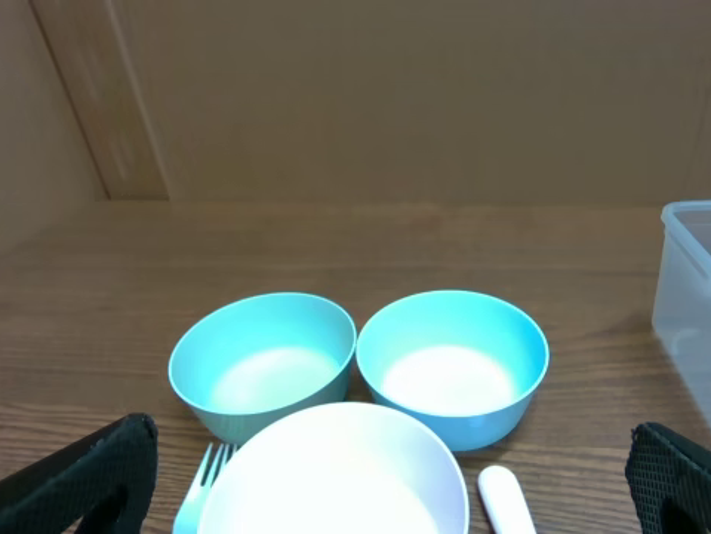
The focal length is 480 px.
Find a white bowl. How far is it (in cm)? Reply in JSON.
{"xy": [347, 469], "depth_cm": 26.4}
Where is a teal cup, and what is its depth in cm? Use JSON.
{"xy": [452, 355], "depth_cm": 36.1}
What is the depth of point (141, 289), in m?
0.468
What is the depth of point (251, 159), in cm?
60.9
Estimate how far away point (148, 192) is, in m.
0.656
